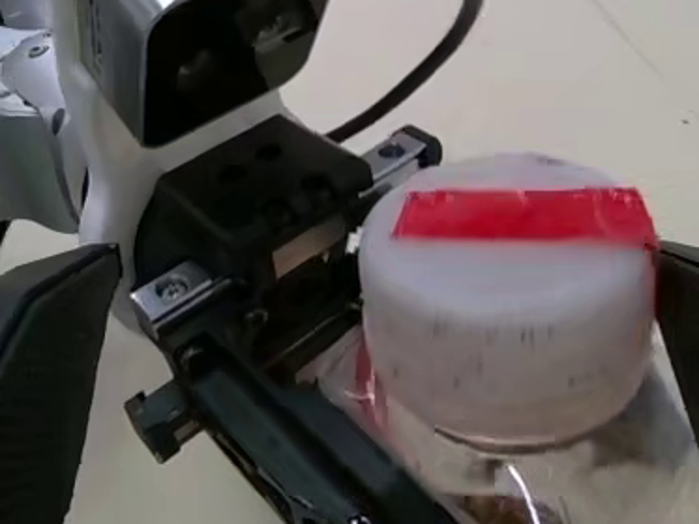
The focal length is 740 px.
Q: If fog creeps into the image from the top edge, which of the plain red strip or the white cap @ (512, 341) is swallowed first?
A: the plain red strip
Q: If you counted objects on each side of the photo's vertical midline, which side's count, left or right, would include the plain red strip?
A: right
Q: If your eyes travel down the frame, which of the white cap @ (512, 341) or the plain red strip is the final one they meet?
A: the white cap
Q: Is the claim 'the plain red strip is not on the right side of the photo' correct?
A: no
